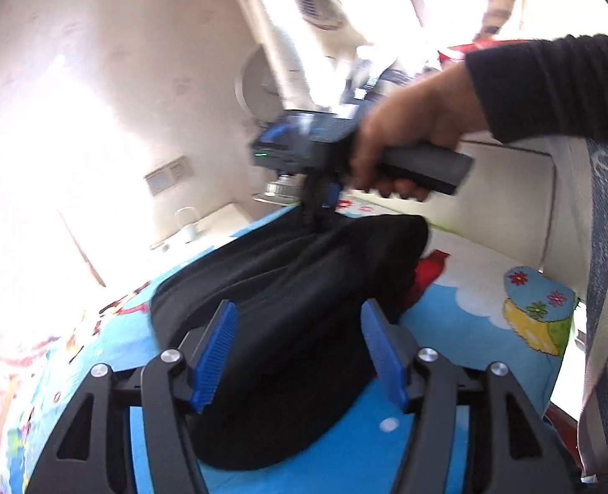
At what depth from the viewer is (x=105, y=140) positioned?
2.077 ft

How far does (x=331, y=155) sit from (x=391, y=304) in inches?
5.45

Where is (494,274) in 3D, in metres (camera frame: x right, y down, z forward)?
(0.220, 0.033, 0.239)

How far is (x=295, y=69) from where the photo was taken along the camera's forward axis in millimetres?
465

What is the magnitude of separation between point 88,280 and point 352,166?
35.24 inches

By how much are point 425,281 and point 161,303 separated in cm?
33.5

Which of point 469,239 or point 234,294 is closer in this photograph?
point 234,294

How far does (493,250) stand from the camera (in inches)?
10.52

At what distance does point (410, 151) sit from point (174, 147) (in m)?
0.828

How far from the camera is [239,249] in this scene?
1.081 feet

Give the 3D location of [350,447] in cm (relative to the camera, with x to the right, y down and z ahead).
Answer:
(3.6, 15.4, 15.3)

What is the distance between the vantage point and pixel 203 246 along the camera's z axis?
2.302 ft

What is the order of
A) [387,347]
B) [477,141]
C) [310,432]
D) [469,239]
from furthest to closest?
[469,239], [477,141], [310,432], [387,347]

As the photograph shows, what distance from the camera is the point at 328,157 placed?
0.198 meters

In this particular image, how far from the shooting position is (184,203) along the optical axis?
828 millimetres

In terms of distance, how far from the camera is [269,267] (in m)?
0.279

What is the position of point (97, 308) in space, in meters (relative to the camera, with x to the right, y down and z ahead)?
(-0.537, 0.166, 0.505)

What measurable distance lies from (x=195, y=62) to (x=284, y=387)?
0.992 meters

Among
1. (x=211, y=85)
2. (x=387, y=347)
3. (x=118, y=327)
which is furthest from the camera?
(x=211, y=85)

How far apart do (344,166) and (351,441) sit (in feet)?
0.742

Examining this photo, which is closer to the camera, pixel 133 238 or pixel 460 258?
pixel 460 258

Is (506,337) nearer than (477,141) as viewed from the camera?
Yes

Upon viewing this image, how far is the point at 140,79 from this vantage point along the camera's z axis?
625 mm
